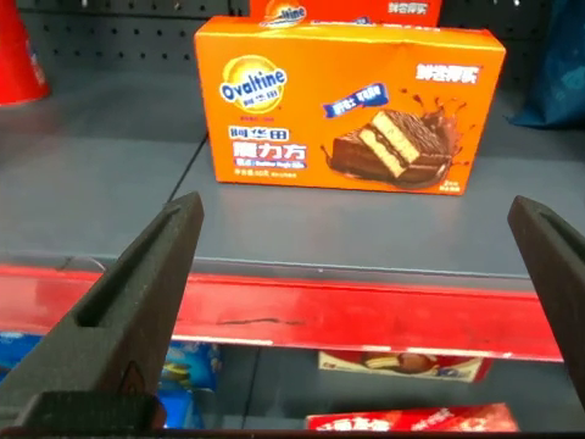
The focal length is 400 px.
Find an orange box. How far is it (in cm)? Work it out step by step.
Position in the image: (347, 104)
Endpoints: (204, 98), (486, 112)
Apparent size = sqrt((486 - 204)^2 + (112 - 98)^2) = 282 px
Actual size ≈ 16.5 cm
Depth = focal length * actual size / apparent size = 400 * 16.5 / 282 = 23.4 cm
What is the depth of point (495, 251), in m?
0.23
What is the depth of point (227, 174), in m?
0.26
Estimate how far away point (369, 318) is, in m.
0.22
